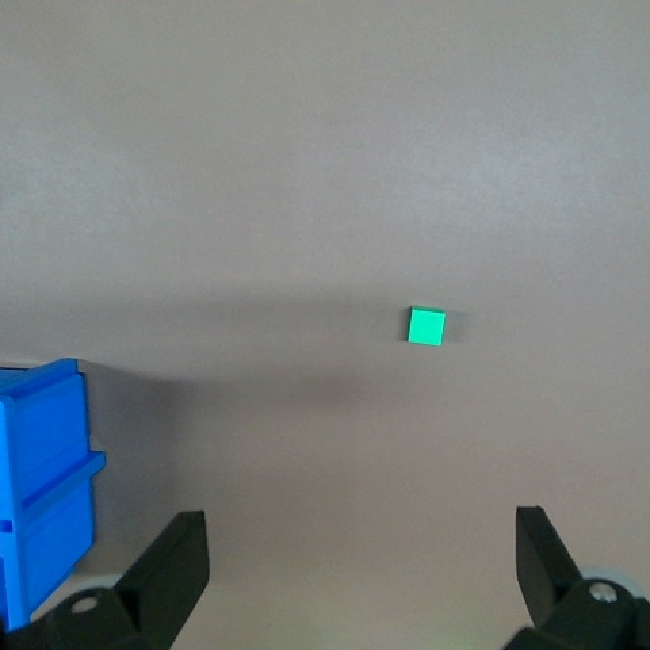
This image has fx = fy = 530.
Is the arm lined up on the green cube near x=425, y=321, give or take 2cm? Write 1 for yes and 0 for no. 0
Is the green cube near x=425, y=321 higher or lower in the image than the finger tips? Higher.
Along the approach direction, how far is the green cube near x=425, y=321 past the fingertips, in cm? 40.3cm.
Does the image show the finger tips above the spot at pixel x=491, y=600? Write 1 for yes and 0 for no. 1.
